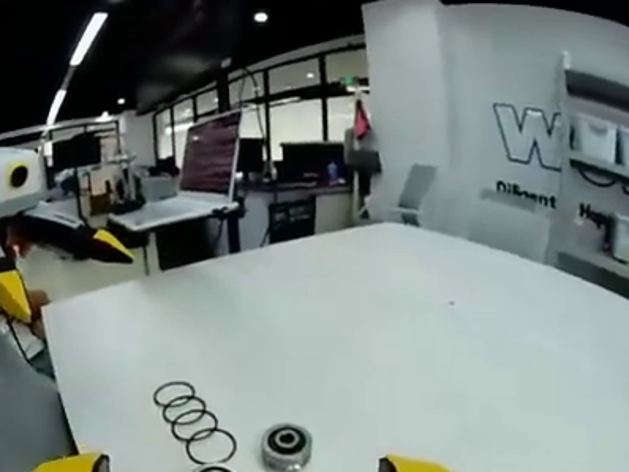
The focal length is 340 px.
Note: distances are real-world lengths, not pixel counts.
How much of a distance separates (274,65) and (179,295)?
414.2 cm

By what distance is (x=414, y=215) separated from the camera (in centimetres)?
230.9

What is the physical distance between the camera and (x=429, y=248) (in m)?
0.962

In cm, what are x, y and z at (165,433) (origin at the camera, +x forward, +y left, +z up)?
(23.9, 12.9, -17.5)

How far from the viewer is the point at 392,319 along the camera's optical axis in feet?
1.634

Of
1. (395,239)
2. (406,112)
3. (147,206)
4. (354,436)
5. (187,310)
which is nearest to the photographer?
(354,436)

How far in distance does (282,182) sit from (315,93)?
191.2cm

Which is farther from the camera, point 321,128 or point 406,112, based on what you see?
point 321,128

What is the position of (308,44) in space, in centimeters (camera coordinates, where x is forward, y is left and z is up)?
(343.4, -5.2, 221.4)

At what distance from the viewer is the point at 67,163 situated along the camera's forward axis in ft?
9.019

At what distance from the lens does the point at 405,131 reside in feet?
8.396

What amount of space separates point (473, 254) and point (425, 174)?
1532 millimetres

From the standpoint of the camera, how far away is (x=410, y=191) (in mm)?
2503

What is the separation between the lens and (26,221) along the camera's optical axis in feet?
0.786

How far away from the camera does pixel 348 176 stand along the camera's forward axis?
2.843 m

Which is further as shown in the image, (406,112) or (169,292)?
(406,112)

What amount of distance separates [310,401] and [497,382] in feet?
0.791

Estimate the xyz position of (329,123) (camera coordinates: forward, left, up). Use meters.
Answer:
(3.843, -0.219, 1.333)

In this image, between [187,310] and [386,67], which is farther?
[386,67]

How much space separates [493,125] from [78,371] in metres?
2.755

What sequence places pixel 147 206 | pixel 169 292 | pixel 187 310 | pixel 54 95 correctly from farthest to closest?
1. pixel 54 95
2. pixel 147 206
3. pixel 169 292
4. pixel 187 310

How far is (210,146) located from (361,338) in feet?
2.188

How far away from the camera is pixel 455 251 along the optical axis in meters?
0.957
